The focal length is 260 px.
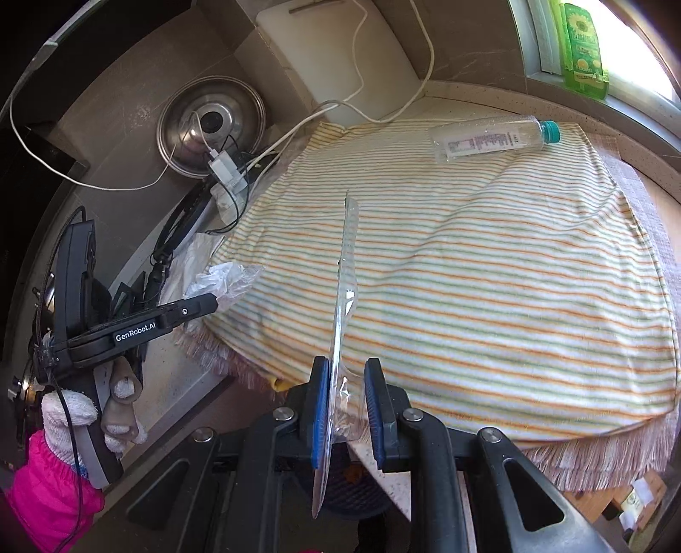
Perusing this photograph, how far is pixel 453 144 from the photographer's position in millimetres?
304

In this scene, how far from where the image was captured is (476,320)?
0.574 feet

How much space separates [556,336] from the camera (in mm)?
139

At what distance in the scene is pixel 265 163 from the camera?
54.7cm

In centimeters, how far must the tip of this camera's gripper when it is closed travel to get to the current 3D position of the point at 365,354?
7.5

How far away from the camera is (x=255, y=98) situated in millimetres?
546

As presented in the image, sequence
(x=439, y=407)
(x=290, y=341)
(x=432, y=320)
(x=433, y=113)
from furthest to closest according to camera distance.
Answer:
(x=433, y=113) → (x=290, y=341) → (x=432, y=320) → (x=439, y=407)

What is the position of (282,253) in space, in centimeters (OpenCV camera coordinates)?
(-7.7, -5.0, 32.4)

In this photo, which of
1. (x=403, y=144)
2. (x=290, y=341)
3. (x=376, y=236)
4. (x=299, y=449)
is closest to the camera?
(x=299, y=449)

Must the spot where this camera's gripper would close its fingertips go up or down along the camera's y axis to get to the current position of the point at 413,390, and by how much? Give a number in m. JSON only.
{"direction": "down", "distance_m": 0.031}

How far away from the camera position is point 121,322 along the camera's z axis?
0.418ft

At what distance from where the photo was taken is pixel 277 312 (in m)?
0.27

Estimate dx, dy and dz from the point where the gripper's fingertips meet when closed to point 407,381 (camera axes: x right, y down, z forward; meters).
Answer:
(0.045, 0.026, 0.046)

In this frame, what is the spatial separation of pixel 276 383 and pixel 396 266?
6.56 inches

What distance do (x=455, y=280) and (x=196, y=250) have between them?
480 mm

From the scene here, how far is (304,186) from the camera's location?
403 mm

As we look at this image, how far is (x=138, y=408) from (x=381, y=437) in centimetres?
46.7

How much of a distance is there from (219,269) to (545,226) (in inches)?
12.53

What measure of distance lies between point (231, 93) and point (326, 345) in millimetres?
706

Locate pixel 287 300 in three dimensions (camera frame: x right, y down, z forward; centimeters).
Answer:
(-6.1, 0.7, 27.8)

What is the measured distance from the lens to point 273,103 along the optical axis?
1.793ft

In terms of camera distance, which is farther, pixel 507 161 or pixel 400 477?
pixel 507 161

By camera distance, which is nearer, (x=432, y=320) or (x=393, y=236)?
(x=432, y=320)

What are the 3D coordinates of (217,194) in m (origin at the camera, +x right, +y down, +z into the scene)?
(-0.240, -0.189, 0.431)

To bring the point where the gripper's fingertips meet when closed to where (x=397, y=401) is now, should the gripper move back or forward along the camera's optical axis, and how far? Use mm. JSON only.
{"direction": "back", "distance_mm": 44}

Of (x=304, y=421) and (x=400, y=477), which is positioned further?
(x=400, y=477)

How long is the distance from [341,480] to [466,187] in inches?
24.56
